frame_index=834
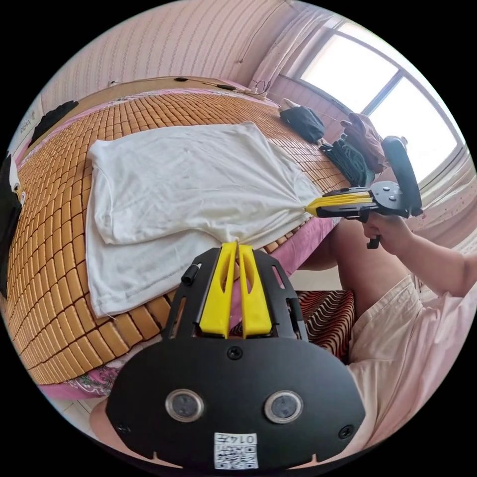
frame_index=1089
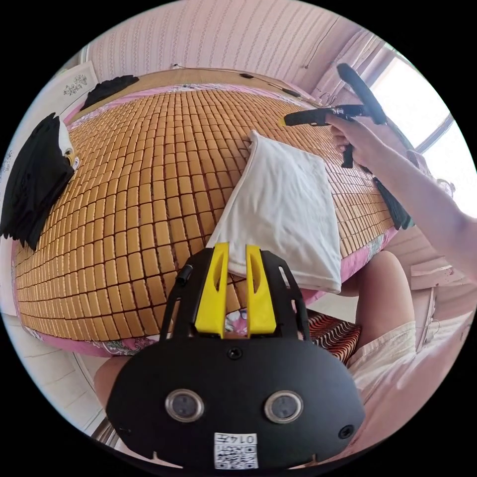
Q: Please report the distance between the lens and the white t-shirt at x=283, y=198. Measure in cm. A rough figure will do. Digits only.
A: 26
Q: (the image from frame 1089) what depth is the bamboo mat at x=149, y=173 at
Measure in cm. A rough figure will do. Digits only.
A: 22
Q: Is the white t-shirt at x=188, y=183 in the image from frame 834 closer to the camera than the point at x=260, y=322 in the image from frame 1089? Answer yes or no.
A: No.
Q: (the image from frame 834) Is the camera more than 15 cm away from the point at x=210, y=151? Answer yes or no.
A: Yes.
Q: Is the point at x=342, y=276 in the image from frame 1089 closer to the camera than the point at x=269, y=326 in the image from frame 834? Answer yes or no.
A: No.
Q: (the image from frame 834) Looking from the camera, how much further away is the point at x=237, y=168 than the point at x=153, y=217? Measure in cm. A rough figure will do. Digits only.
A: 10
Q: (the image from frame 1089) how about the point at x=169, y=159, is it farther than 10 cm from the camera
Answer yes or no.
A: Yes.
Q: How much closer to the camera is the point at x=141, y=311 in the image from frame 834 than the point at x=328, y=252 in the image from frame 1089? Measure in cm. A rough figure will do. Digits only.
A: 12
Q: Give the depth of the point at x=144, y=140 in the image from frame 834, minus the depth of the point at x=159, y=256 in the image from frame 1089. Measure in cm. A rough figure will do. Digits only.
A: 3
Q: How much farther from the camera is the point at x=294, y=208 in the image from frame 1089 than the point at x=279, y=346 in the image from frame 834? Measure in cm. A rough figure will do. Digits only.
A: 22
